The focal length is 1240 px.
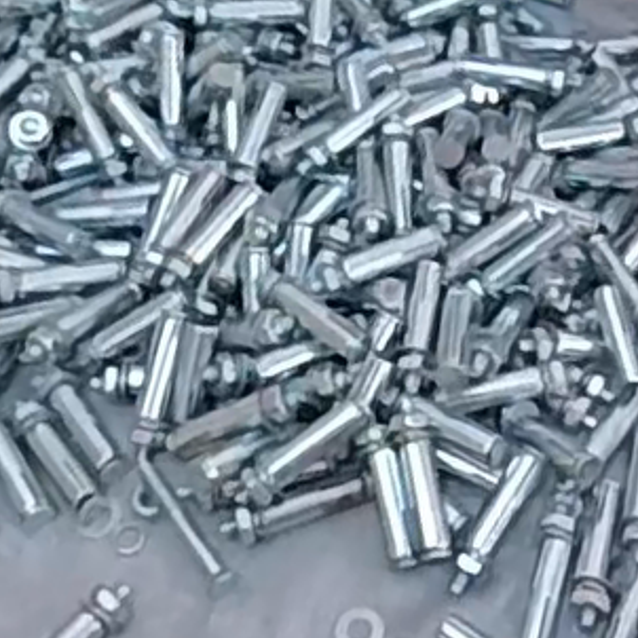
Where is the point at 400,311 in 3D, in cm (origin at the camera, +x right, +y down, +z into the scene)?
(3.1, -0.3, 47.1)

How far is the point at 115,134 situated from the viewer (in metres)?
0.54

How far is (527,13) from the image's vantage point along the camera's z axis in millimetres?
606

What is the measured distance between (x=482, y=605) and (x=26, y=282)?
21.7 cm

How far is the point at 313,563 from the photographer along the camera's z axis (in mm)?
448

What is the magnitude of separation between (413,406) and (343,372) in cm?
2.9

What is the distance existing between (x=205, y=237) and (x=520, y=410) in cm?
14.2

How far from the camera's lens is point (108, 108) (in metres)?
0.54

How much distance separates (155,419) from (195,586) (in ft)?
0.21

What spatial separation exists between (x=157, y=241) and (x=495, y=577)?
18.6 centimetres

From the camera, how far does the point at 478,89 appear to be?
0.55m

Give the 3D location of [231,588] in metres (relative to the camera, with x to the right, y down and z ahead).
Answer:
(-0.029, 0.092, 0.445)

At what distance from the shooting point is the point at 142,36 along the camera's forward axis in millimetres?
564

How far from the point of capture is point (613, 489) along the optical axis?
448mm

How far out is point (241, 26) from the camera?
568mm

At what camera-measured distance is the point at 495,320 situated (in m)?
0.47

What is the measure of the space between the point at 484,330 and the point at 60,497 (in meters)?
0.16

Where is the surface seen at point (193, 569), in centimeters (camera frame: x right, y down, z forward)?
(-4.2, 8.6, 45.1)
